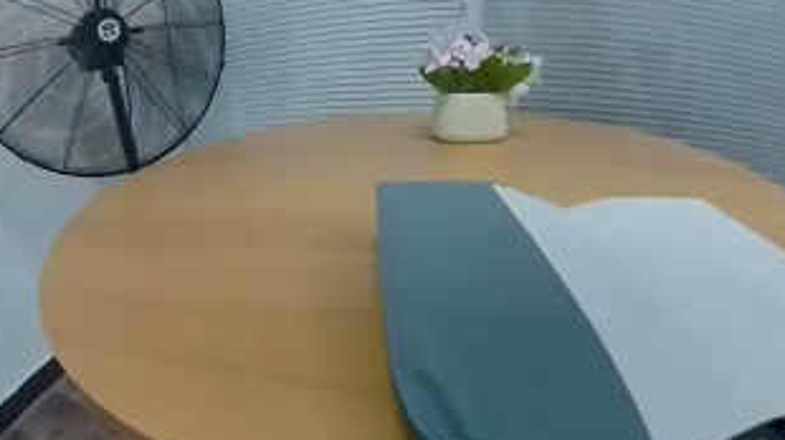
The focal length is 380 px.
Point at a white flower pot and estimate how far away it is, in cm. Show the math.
Position in the image: (472, 102)
Edges: (434, 118), (507, 118)
Span in the image = 507 - 434 = 73 px
Real span ≈ 11.7 cm
Distance from the camera = focal length × real span / span in the image = 380 × 11.7 / 73 = 60.9 cm
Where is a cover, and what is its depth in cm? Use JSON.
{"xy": [489, 314], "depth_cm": 16.0}
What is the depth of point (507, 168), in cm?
45.2
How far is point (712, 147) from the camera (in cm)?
96.3
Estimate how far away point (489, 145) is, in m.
0.57
